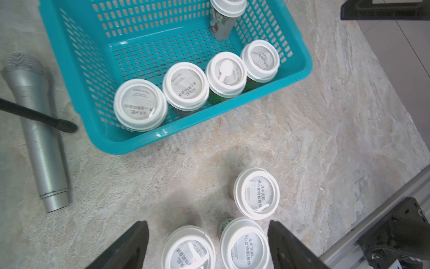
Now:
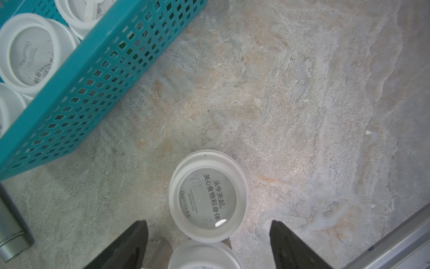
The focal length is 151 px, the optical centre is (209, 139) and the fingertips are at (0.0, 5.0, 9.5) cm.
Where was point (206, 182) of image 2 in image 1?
[258, 184]
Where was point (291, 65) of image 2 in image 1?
[292, 140]
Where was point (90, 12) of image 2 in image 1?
[222, 78]
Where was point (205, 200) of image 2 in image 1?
[254, 195]
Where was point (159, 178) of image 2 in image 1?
[204, 179]
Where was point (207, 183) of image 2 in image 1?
[258, 185]
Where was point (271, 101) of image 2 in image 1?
[280, 155]
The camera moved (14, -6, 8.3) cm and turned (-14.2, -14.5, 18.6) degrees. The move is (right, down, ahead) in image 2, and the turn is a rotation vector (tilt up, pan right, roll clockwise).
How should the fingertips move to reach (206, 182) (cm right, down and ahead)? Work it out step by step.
In image 1: (258, 184)
Lens distortion: small
Corrected for the turn = (258, 184) rotated by (14.2, 14.5, -18.6) degrees = (310, 123)
Parallax in x = 310 - 206 = 104 px
Pixels from centre = 310 - 209 = 101 px
Depth = (focal length * move right - pixels from centre * move ahead) / parallax = (151 * 14 - 101 * 8.3) / 104 = (2114 - 838.3) / 104 = 1275.7 / 104 = 12.3 cm
Right of the camera ~ -0.3 cm
Down from the camera ~ 3.2 cm
From the fingertips = (right, down, depth) - fingertips = (-0.3, 3.2, 12.3) - (0.0, 5.0, 9.5) = (-0.3, -1.8, 2.8) cm
Between the fingers? no
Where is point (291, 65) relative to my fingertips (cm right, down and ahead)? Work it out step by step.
In image 1: (292, 140)
Lens distortion: small
Corrected for the turn = (292, 140) rotated by (14.2, 14.5, -18.6) degrees = (346, 57)
Parallax in x = 346 - 291 = 55 px
Pixels from centre = 346 - 209 = 137 px
Depth = (focal length * move right - pixels from centre * move ahead) / parallax = (151 * 14 - 137 * 8.3) / 55 = (2114 - 1137.1) / 55 = 976.9 / 55 = 17.8 cm
Right of the camera ~ 9.7 cm
Down from the camera ~ -8.3 cm
From the fingertips = (right, down, depth) - fingertips = (9.7, -8.3, 17.8) - (0.0, 5.0, 9.5) = (9.7, -13.3, 8.3) cm
Between the fingers? no
